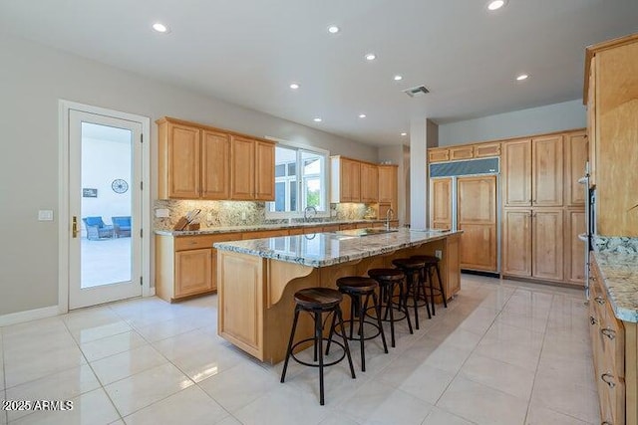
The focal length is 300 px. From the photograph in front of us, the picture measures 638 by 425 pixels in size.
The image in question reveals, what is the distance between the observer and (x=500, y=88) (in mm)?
4406

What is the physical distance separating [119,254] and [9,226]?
3.53ft

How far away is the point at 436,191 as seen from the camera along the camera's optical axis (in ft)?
19.0

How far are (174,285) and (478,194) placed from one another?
5.07 m

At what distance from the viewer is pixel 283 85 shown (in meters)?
4.34

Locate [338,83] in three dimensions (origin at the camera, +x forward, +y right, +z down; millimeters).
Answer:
(4285, 278, -1852)

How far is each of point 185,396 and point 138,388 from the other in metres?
0.36

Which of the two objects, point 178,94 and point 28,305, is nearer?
point 28,305

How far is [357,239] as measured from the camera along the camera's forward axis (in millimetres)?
2973

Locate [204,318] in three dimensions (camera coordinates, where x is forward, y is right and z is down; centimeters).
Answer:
(334, -127, 118)

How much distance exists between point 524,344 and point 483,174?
3.38 meters

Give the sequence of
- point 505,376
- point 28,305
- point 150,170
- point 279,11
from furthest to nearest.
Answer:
point 150,170
point 28,305
point 279,11
point 505,376

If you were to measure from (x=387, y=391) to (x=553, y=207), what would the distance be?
4362 millimetres

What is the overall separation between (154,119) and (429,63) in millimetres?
3705

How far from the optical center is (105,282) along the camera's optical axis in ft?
12.4

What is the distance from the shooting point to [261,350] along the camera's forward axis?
89.6 inches

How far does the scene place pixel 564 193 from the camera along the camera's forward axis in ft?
15.0

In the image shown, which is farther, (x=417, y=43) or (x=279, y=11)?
(x=417, y=43)

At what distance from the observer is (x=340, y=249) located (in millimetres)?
2246

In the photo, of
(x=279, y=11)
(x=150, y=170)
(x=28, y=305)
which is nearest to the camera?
(x=279, y=11)

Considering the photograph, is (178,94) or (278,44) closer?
(278,44)

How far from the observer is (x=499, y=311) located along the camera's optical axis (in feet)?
11.7

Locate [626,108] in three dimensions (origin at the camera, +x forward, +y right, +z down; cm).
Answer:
(215, 220, -74)
